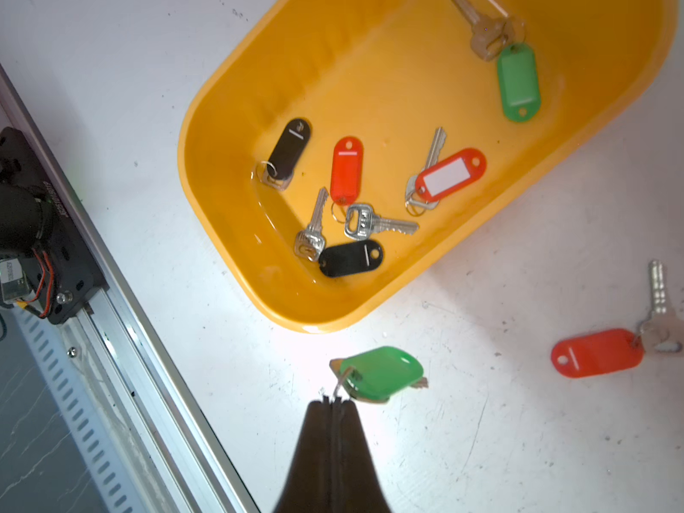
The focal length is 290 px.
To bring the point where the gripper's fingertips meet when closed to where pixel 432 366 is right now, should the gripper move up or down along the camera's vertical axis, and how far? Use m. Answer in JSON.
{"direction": "down", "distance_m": 0.023}

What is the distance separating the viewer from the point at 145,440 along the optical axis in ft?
0.860

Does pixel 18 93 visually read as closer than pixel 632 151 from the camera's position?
No

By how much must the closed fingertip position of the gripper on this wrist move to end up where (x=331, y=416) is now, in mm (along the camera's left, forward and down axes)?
(3, -12, -7)

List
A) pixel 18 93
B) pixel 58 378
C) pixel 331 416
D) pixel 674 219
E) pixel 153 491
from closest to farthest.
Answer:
pixel 331 416, pixel 674 219, pixel 153 491, pixel 58 378, pixel 18 93

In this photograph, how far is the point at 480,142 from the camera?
200mm

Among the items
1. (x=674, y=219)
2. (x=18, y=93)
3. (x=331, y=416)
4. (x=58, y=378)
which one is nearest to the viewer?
(x=331, y=416)

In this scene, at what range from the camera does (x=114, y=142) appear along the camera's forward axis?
28.0cm

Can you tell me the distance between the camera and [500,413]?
0.196 m

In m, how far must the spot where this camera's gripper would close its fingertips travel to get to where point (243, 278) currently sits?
0.100

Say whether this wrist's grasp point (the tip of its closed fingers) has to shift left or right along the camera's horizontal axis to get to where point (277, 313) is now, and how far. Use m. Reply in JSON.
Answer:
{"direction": "left", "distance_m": 0.037}

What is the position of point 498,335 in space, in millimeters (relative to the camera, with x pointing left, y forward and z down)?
(-107, 197, 50)

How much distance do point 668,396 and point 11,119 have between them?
62.3 cm

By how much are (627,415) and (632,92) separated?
0.575ft

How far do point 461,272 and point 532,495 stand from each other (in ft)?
0.470

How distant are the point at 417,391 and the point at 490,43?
233 millimetres

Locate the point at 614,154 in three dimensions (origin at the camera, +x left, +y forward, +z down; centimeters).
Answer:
(-17.4, 18.5, -6.0)

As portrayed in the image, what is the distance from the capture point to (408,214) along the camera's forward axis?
0.689 feet

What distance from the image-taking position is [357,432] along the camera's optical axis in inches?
3.03

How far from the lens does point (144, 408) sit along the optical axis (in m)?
0.267

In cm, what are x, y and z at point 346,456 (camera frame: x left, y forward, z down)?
(-0.1, 6.9, 4.5)

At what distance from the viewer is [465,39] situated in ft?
0.672

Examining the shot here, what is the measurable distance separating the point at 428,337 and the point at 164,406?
24.0cm

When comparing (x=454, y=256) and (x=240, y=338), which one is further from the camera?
(x=240, y=338)

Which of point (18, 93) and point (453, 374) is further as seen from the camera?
point (18, 93)

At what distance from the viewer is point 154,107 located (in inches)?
10.60

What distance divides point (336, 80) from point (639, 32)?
17.3 cm
